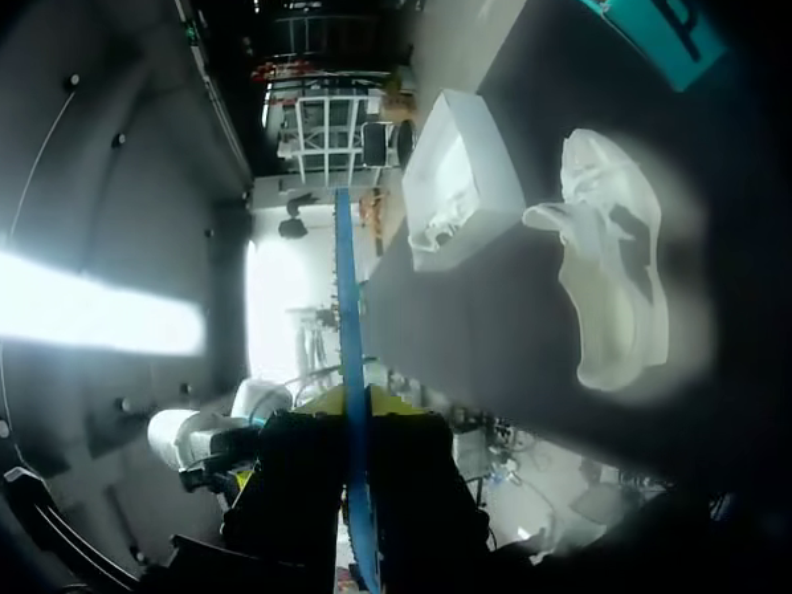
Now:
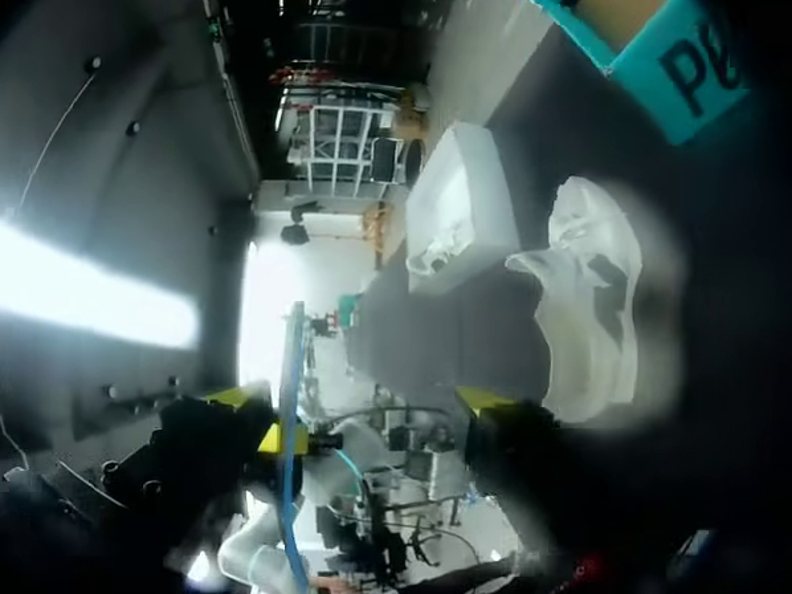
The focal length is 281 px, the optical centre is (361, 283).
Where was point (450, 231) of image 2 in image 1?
[453, 201]
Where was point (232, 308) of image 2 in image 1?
[237, 309]
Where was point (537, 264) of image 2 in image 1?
[559, 215]
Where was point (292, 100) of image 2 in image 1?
[276, 94]
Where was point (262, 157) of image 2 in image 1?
[252, 155]
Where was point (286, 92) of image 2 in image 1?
[270, 87]
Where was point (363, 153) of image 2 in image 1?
[353, 141]
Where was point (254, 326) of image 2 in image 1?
[261, 325]
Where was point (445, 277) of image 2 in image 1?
[451, 252]
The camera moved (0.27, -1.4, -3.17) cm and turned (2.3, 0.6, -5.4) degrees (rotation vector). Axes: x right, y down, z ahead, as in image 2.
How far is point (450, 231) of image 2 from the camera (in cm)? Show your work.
Same point in image 1: (453, 201)
Lens distortion: small
Without the rotation = (453, 201) rotated by (-2.3, -0.6, 5.4) degrees = (456, 222)
Parallax in y = 222 - 231 = -9 px, too small to triangulate
Estimated depth ≈ 55.6 cm
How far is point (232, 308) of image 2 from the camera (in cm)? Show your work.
Same point in image 1: (237, 309)
Lens distortion: too large to triangulate
Estimated depth ≈ 460.7 cm
